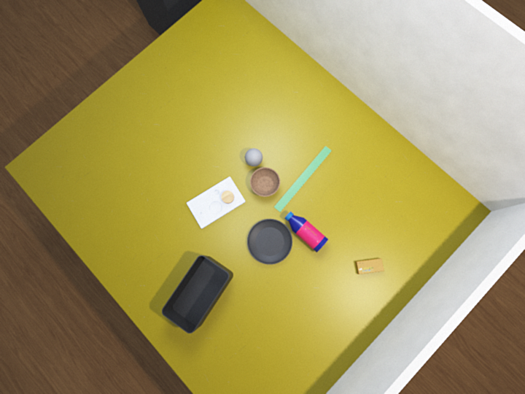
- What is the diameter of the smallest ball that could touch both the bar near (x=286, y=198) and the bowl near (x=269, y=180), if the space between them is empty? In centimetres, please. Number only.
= 3.3
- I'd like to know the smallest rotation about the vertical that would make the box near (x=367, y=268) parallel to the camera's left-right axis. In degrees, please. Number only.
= 7
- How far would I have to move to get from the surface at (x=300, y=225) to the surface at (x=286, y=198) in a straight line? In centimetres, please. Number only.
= 11.3
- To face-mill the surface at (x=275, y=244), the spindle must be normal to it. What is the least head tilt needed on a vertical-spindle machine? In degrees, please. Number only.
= 0
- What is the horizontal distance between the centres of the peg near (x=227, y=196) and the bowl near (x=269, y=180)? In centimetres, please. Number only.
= 13.0
